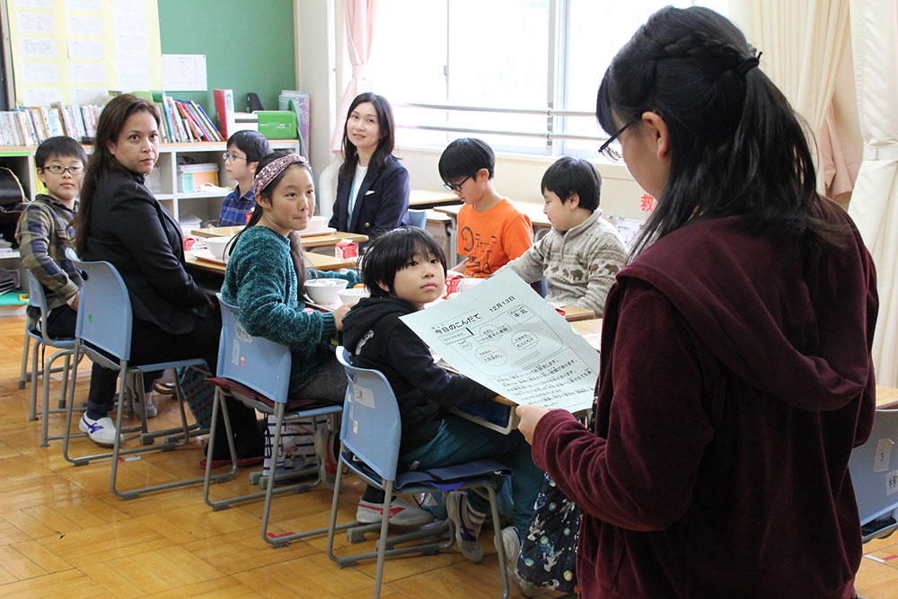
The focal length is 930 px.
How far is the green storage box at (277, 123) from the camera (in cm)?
734.8
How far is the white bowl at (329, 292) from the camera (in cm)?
307.8
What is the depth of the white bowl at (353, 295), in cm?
297.5
